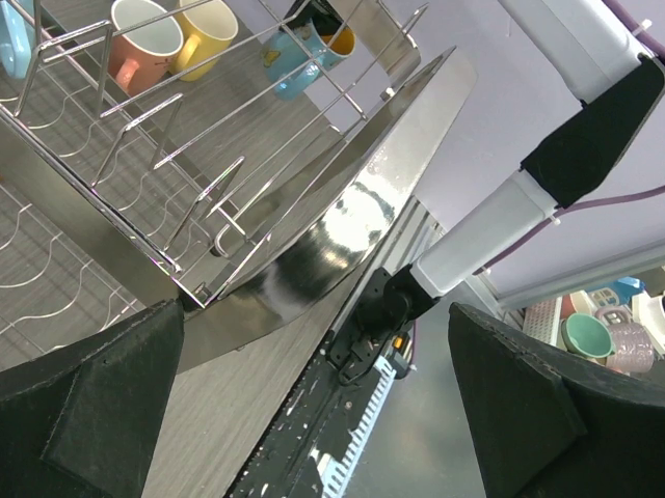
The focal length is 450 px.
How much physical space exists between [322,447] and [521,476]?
0.51m

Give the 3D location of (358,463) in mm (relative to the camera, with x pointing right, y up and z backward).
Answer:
(35, -283, -589)

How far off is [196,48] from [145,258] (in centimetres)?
50.9

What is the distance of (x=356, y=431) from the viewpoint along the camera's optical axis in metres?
0.61

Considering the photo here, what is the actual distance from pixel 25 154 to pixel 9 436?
0.321 ft

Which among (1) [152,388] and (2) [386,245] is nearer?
(1) [152,388]

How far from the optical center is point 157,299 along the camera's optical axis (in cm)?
15.3

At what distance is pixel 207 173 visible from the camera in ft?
2.02

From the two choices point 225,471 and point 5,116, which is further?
point 225,471

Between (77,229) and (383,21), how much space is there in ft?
0.81

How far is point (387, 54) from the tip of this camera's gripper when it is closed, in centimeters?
23.1

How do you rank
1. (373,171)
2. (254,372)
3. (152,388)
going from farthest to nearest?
(254,372), (373,171), (152,388)

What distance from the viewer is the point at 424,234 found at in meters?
0.87

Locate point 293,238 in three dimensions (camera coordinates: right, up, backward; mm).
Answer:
(-12, 3, -137)

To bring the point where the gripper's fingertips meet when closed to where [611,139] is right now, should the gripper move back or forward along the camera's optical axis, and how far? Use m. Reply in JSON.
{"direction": "forward", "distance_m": 0.231}

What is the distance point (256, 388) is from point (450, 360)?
1.248 feet

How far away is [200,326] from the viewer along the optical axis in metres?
0.16

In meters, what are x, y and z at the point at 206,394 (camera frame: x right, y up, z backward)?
(-0.143, -0.165, -0.502)

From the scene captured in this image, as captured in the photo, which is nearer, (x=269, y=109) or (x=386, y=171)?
(x=386, y=171)

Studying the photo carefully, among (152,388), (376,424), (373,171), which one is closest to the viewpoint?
(152,388)

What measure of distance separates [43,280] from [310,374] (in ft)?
1.09

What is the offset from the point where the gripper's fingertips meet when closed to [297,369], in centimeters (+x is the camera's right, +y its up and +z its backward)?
(-4.0, -14.0, -43.8)

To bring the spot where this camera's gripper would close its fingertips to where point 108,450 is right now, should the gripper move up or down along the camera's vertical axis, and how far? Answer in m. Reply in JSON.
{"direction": "down", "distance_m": 0.025}

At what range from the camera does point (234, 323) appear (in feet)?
0.49

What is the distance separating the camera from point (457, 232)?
1.694ft

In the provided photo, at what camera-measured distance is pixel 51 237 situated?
1.517 feet

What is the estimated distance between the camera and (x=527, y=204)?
0.45 meters
